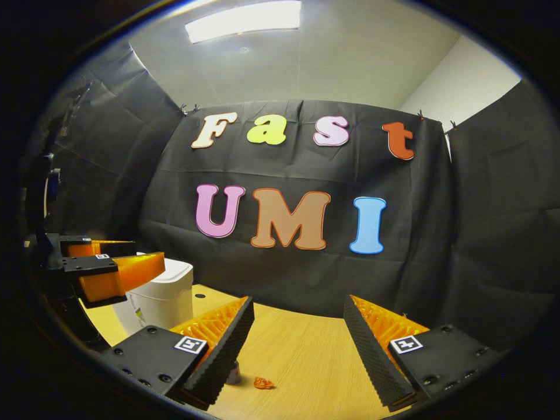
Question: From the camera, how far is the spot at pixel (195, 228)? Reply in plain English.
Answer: 93.8 centimetres.

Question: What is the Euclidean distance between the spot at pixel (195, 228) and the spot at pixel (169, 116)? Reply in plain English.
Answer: Approximately 98.5 centimetres.

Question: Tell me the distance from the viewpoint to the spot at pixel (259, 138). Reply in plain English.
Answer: 99.8 centimetres or so.

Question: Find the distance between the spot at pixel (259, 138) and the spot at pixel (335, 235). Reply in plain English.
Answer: Somewhere around 70.5 centimetres.

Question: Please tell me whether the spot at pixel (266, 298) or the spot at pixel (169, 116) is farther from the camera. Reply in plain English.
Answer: That's the spot at pixel (169, 116).

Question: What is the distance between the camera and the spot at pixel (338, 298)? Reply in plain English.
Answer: 73.4 centimetres, roughly.

